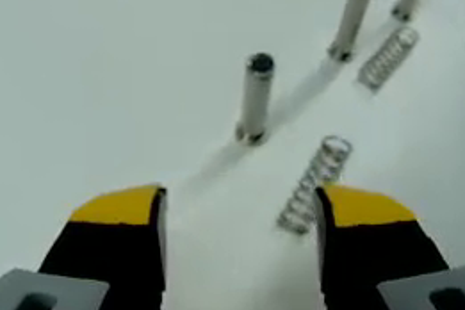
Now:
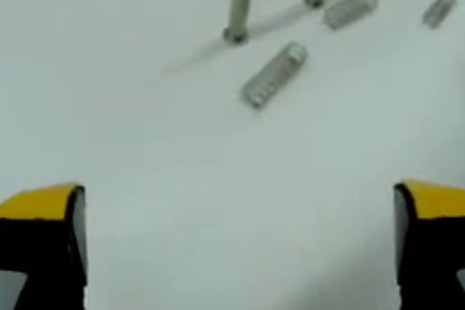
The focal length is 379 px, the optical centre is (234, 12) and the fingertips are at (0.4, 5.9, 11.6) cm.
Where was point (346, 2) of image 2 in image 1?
[383, 51]
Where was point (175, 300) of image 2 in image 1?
out of view
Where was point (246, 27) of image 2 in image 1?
[265, 125]
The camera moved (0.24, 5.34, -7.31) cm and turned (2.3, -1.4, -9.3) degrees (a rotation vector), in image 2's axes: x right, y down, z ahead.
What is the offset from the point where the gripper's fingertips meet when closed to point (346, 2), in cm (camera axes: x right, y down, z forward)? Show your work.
In image 1: (383, 51)
Lens distortion: small
With the camera's turn undone = (383, 51) rotated by (-2.3, 1.4, 9.3) degrees = (385, 92)
Shift in y = 92 - 2 = 90 px
Pixels from centre = 92 - 12 = 80 px
Depth = (focal length * move down - pixels from centre * move ahead) / shift = (379 * 5.34 - 80 * (-7.31)) / 90 = (2023.86 - (-584.8)) / 90 = 2608.66 / 90 = 29.0 cm
Right of the camera ~ 8.8 cm
Down from the camera ~ -0.8 cm
Offset = (right, down, depth) - fingertips = (8.8, -0.8, 29.0) - (0.4, 5.9, 11.6) = (8.4, -6.7, 17.4) cm
Would the fingertips close on that exact spot? no
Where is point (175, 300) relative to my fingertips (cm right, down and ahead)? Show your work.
In image 1: out of view, so can't triangulate
Depth by eye ~ 13.0 cm
Right of the camera ~ -2.6 cm
Down from the camera ~ 12.7 cm
Offset = (right, down, depth) - fingertips = (-2.6, 12.7, 13.0) - (0.4, 5.9, 11.6) = (-3.0, 6.8, 1.4) cm
Would the fingertips close on that exact spot? no
